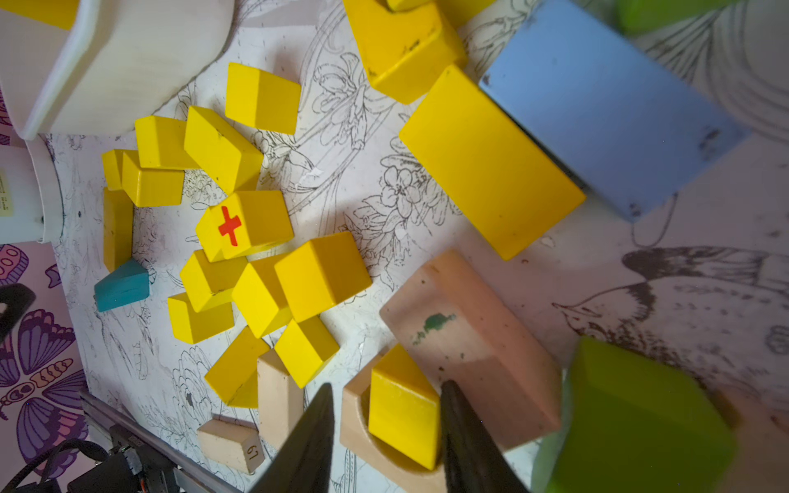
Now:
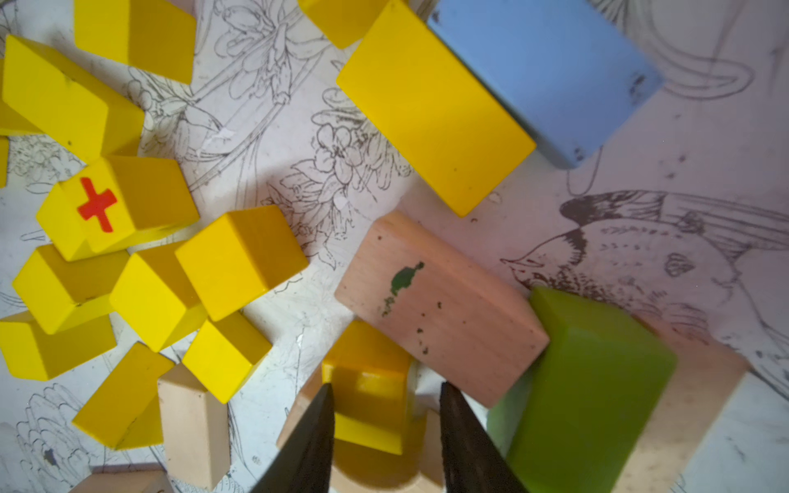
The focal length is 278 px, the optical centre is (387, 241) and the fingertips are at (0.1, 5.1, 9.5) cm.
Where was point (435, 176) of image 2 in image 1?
[482, 221]
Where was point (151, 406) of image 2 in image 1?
[252, 377]
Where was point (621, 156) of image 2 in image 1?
[703, 208]
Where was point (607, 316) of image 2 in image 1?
[667, 386]
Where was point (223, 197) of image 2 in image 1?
[311, 222]
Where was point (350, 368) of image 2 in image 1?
[393, 384]
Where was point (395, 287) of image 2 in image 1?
[428, 326]
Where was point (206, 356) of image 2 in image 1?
[290, 348]
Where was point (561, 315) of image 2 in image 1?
[594, 379]
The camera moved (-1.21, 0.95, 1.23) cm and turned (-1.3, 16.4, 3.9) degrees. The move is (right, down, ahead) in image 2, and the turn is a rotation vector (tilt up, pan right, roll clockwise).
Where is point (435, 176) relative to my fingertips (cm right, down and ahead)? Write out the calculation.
Match in image 1: (482, 221)
Lens distortion: small
Corrected for the turn = (482, 221) rotated by (1.3, -16.4, -3.9) degrees = (397, 212)
Parallax in x = 397 - 435 = -38 px
Pixels from centre = 397 - 387 = 10 px
Depth = (focal length * move right - pixels from centre * move ahead) / parallax = (278 * (-1.21) - 10 * 1.23) / (-38) = (-336.38 - 12.3) / (-38) = -348.68 / (-38) = 9.2 cm
Right of the camera = (x - centre x) * depth / focal length = (435 - 387) * 9.2 / 278 = 1.6 cm
Down from the camera = (y - centre y) * depth / focal length = (176 - 241) * 9.2 / 278 = -2.2 cm
Offset = (right, down, depth) - fingertips = (1.6, -2.2, 9.2) - (0.1, 5.1, 9.5) = (1.5, -7.3, -0.3) cm
Would closing now pinch that exact spot? no
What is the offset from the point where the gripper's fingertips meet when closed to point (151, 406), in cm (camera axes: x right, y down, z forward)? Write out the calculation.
Match in image 1: (252, 377)
Lens distortion: small
Corrected for the turn = (252, 377) rotated by (1.3, -16.4, -3.9) degrees = (149, 410)
Parallax in y = 410 - 406 = 4 px, too small to triangulate
Estimated depth ≈ 15.0 cm
Right of the camera ≈ -12.7 cm
Down from the camera ≈ 8.3 cm
Offset = (right, down, depth) - fingertips = (-12.7, 8.3, 15.0) - (0.1, 5.1, 9.5) = (-12.8, 3.2, 5.5) cm
Would closing now pinch that exact spot? no
